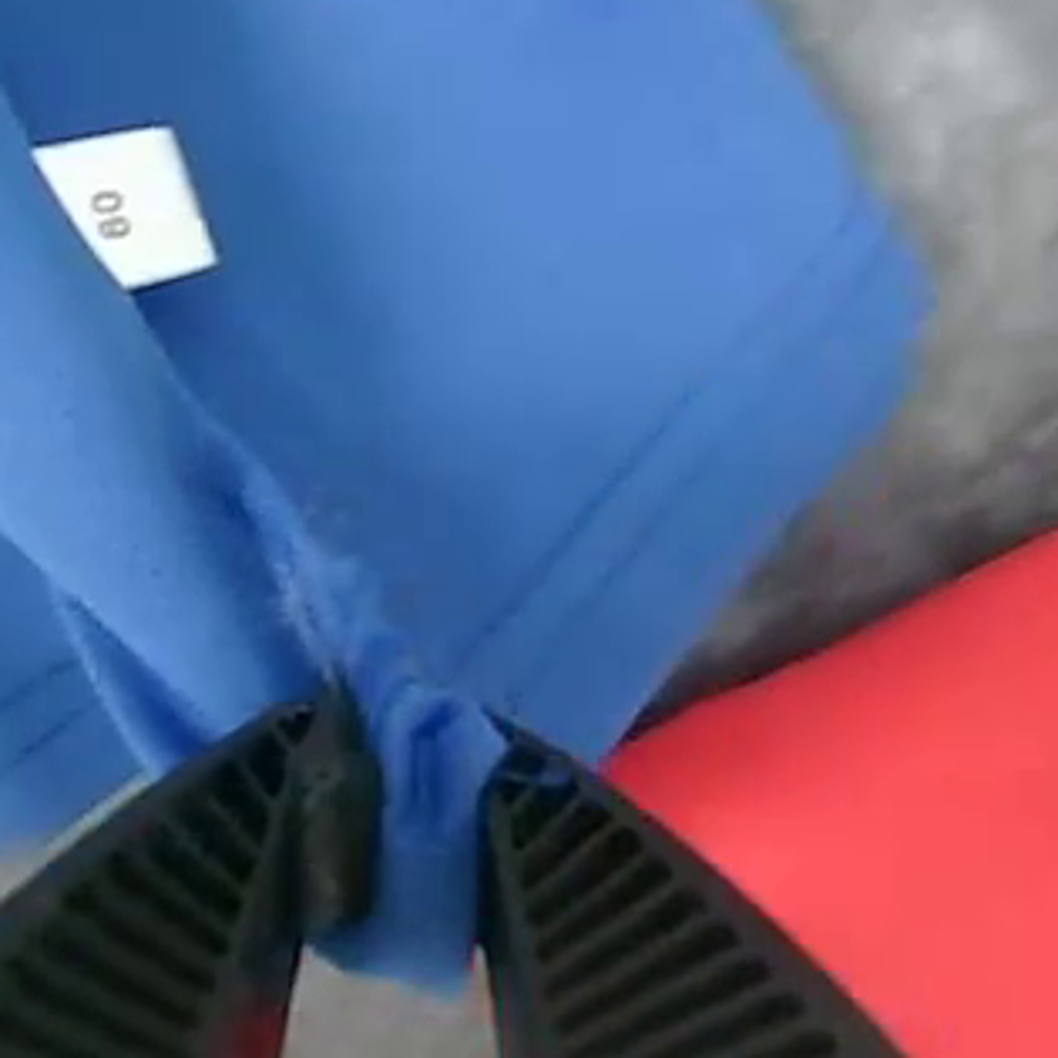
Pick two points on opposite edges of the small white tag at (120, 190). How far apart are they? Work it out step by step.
Real span ~ 1.8 cm
Endpoints: (101, 136), (152, 282)
Span in pixels = sqrt((152 - 101)**2 + (282 - 136)**2) = 155 px
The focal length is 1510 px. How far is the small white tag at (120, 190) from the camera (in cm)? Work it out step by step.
Depth = focal length * real span / span in pixels = 1510 * 1.8 / 155 = 17.5 cm
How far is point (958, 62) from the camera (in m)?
0.203
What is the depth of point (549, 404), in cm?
19.4
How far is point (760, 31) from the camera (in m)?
0.196
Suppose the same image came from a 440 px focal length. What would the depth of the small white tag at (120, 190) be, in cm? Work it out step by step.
Depth = focal length * real span / span in pixels = 440 * 1.8 / 155 = 5.1 cm
